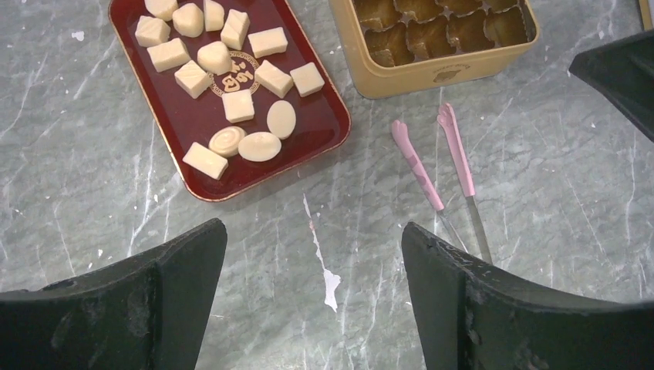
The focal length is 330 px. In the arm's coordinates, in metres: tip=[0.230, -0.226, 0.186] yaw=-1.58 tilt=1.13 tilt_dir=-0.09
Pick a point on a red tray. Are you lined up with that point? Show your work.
Red tray: at (189, 119)
Where the gripper would land if lowered straight down: (290, 247)
Offset right in the picture ≈ -0.104 m
Offset up in the picture ≈ 0.123 m
Picture right, in the arm's axes = (cos(yaw), sin(yaw)) = (cos(-1.58), sin(-1.58)) = (-0.009, -1.000)
Picture up, in the arm's axes = (-sin(yaw), cos(yaw)) = (1.000, -0.009)
Move = offset right · picture right + offset up · picture up = -0.104 · (-0.009, -1.000) + 0.123 · (1.000, -0.009) = (0.124, 0.103) m
Goal = tip + move = (0.230, -0.226) + (0.124, 0.103) = (0.354, -0.123) m
Length of the move = √(0.124² + 0.103²) = 0.161 m
Lined up (within 0.02 m)? 0.161 ≥ 0.02, so no
